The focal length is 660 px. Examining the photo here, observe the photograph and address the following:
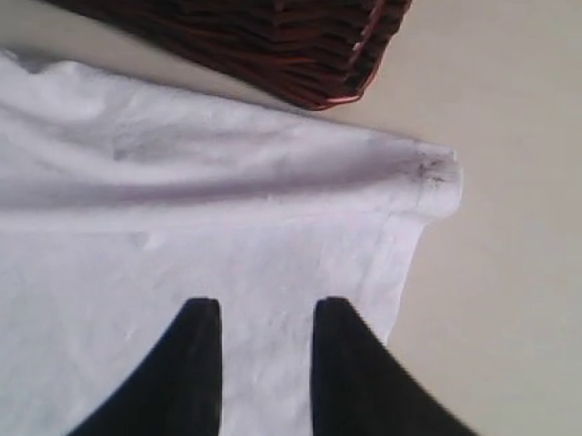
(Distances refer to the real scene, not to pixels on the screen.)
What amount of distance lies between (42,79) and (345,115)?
16.4 centimetres

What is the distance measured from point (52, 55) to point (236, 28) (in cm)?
10.6

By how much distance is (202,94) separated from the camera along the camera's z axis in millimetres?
351

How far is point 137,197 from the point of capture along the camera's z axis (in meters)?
0.331

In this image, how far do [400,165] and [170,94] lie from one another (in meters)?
0.128

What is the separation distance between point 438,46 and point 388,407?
321 mm

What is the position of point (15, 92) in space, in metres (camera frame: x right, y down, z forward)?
(-0.146, -0.066, 0.341)

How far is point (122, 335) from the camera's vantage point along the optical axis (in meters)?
0.314

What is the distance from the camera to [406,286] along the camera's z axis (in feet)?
1.093

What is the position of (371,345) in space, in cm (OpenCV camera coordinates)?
(1.2, 1.9, 10.0)

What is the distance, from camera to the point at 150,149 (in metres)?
0.338

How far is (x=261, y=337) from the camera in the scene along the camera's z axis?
1.048ft

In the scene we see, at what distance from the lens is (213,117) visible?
0.346m

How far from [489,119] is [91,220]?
0.217 m

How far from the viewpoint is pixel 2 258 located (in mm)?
318

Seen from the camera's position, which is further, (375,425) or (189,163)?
(189,163)

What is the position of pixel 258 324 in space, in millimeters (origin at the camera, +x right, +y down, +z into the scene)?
(-16, 51, 321)

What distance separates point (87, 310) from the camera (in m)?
0.316

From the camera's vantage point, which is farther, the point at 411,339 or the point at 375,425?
the point at 411,339

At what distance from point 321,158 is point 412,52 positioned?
85mm
